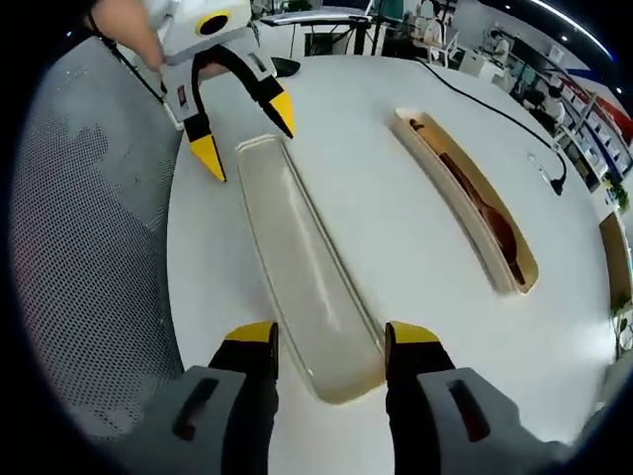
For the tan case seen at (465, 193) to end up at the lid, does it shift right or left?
left
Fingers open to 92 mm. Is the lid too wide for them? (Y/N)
N
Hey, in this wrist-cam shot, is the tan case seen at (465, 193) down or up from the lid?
up
